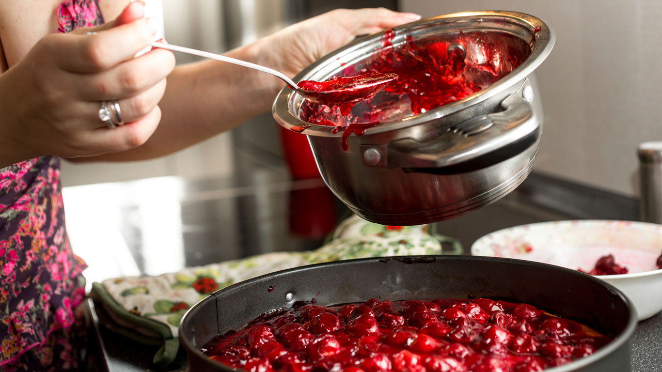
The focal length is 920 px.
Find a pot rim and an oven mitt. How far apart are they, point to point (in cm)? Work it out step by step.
Pot rim: at (444, 110), depth: about 49.6 cm
Oven mitt: at (191, 286), depth: about 74.5 cm
Offset across the image: about 21.3 cm
Depth offset = 74.5 - 49.6 = 24.9 cm
Total distance = sqrt(offset across the image^2 + depth offset^2) = sqrt(21.3^2 + 24.9^2) = 32.8 cm
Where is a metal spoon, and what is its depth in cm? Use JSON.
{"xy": [314, 95], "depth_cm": 58.5}
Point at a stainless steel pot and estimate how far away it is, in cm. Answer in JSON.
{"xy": [437, 136], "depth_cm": 50.1}
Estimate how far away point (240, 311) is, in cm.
57.4
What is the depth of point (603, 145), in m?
1.062
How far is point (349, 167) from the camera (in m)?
0.536
